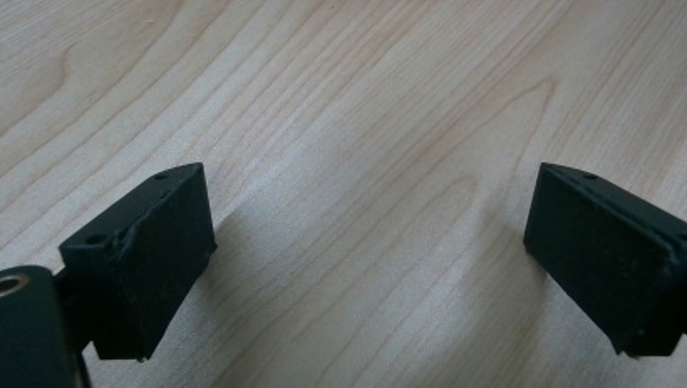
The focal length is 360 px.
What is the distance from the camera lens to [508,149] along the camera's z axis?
0.113m

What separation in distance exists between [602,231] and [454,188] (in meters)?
0.043

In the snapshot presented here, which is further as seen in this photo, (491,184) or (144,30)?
(144,30)

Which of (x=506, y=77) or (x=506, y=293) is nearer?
(x=506, y=293)

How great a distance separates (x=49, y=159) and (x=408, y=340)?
0.387 ft

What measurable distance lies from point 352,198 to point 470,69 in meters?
0.063

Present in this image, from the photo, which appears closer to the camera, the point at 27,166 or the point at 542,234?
the point at 542,234

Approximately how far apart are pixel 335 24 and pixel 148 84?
0.068m

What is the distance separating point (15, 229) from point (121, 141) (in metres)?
0.037

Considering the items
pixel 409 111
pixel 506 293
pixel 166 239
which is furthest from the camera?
pixel 409 111

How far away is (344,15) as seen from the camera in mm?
134

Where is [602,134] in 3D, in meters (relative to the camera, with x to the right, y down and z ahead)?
(0.083, -0.019, 0.115)

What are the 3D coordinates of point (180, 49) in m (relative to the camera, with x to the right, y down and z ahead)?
(-0.057, -0.051, 0.127)

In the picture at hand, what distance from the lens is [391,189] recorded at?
0.107 meters

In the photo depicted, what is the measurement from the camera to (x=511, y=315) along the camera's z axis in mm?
94

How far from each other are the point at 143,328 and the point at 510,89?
0.405 feet

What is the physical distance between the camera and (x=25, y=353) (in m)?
0.046

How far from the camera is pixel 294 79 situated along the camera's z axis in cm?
12.2

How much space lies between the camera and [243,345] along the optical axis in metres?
0.091

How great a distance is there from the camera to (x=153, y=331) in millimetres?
67

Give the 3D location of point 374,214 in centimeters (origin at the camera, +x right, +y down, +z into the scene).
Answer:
(0.9, 0.6, 10.4)

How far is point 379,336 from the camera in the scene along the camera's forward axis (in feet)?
0.300

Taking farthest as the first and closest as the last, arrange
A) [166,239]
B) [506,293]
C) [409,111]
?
[409,111], [506,293], [166,239]
